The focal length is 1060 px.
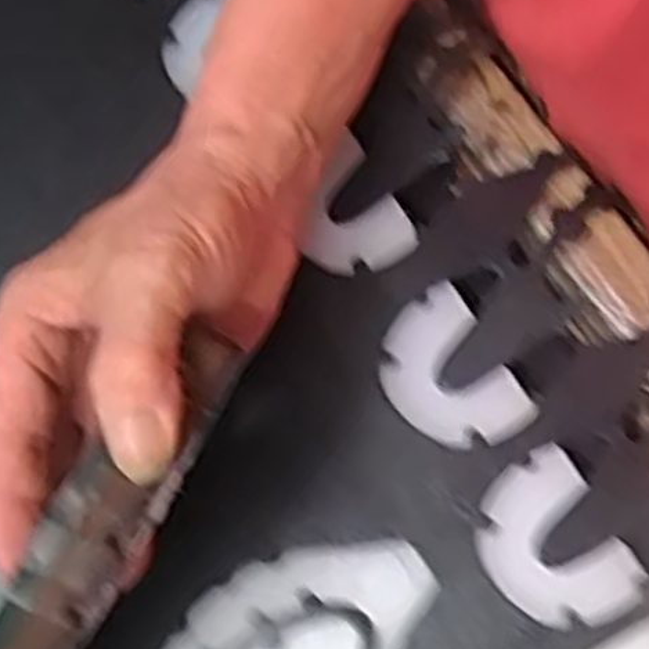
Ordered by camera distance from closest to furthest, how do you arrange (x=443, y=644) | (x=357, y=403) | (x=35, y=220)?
(x=443, y=644) → (x=357, y=403) → (x=35, y=220)

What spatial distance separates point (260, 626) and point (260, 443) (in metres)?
0.067

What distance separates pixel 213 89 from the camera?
0.372 meters

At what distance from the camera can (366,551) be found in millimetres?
379

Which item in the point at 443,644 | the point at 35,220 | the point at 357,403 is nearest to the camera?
the point at 443,644

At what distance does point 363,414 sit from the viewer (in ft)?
1.302

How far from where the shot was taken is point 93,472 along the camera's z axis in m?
0.303

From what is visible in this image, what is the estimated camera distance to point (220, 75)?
14.63 inches

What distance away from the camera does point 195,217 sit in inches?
13.13

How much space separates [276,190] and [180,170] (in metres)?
0.033

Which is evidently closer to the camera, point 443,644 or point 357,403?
point 443,644

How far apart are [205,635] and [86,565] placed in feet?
0.296

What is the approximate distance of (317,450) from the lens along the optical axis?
39.5cm

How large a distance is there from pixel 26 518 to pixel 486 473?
0.157 meters

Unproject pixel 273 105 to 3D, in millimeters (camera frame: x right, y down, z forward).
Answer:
(-17, -73, 365)

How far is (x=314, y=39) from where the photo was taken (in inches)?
14.95

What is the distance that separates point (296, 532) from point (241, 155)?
135mm

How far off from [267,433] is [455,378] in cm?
7.3

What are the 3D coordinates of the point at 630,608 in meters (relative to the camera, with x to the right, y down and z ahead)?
(0.106, 0.099, 0.355)

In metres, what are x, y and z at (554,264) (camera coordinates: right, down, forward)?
(0.089, -0.023, 0.405)

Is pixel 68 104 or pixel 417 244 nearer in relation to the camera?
pixel 417 244

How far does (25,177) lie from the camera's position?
45.6cm

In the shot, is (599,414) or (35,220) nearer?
(599,414)
